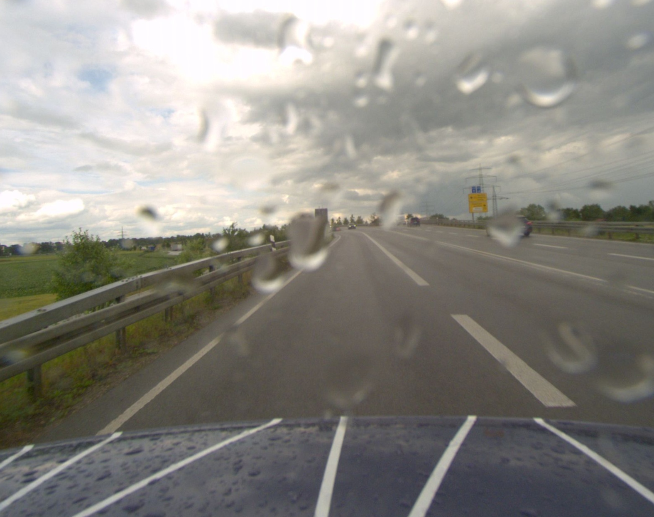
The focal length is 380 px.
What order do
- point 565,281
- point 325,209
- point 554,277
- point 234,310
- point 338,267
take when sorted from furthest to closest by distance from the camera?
point 325,209 → point 338,267 → point 554,277 → point 565,281 → point 234,310

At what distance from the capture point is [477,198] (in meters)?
47.6

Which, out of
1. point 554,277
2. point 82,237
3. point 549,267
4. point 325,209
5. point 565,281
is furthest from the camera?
point 325,209

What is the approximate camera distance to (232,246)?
3790 centimetres

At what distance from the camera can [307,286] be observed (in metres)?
10.4

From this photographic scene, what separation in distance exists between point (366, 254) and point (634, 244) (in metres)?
12.4

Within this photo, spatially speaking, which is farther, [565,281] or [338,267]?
[338,267]

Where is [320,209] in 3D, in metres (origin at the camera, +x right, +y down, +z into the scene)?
(-0.86, -7.79, 59.17)

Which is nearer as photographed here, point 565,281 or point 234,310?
point 234,310

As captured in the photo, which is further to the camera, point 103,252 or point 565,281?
point 103,252

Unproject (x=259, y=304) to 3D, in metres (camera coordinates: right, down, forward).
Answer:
(-1.44, 0.96, 8.37)

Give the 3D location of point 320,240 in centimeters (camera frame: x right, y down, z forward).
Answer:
(-45, -147, 2888)

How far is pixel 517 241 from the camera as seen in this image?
2171cm

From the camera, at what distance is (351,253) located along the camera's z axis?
68.7 feet

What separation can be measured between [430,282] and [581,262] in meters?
5.84

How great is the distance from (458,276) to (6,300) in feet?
146

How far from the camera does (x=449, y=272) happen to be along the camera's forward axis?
11.7 meters

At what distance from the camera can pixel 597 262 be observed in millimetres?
12140

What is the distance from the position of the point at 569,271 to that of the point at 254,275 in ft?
30.4

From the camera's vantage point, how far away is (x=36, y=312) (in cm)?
3075

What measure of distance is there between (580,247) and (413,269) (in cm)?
992

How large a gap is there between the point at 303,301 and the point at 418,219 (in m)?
58.1

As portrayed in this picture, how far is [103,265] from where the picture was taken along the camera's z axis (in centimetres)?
1772
